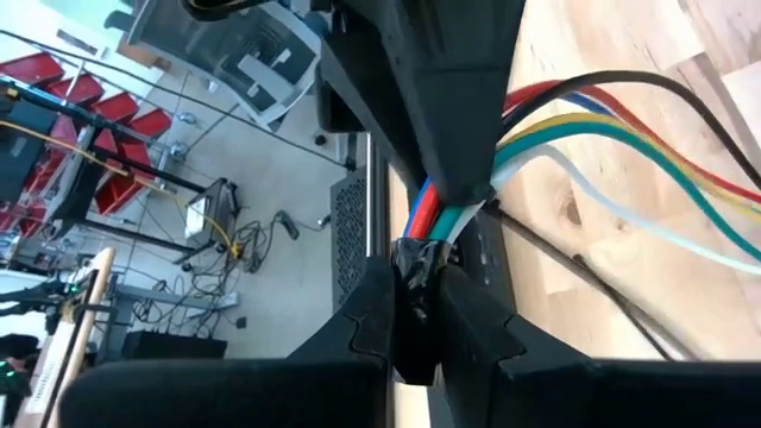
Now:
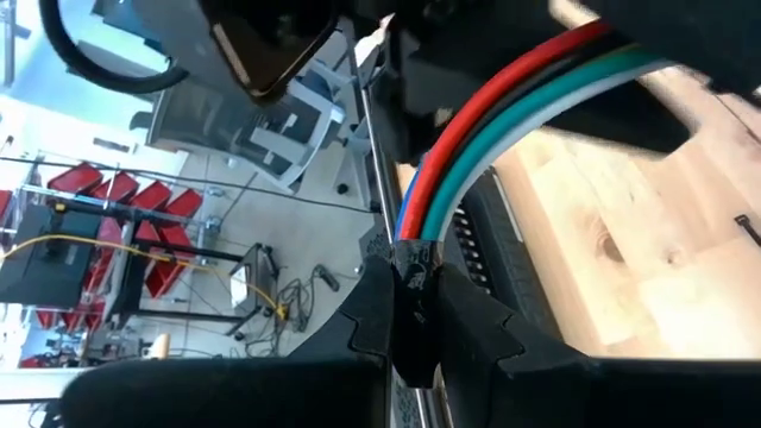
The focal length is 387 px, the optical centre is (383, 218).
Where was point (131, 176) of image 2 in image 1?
[96, 80]
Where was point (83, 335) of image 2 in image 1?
[14, 240]
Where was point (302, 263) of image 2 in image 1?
[265, 206]
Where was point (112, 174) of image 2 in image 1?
[75, 73]
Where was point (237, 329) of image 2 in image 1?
[186, 260]
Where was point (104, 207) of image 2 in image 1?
[61, 105]
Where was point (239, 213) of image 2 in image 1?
[208, 145]
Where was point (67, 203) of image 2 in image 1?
[20, 91]
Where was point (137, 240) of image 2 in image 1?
[94, 148]
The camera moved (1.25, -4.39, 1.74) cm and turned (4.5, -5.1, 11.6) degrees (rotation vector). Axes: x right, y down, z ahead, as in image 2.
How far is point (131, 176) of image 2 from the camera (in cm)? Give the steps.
Same point in image 1: (96, 80)
Lens distortion: small
With the camera's turn undone = (96, 80) rotated by (-4.5, 5.1, -11.6) degrees = (134, 172)
Disparity in y = 172 - 176 = -4 px, too small to triangulate
Estimated depth: about 389.8 cm
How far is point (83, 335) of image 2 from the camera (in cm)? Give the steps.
Same point in image 1: (14, 240)
Lens distortion: small
With the camera's turn undone = (14, 240) rotated by (-4.5, 5.1, -11.6) degrees = (84, 334)
Disparity in x = 84 - 83 = 1 px, too small to triangulate
Estimated depth: about 346.5 cm
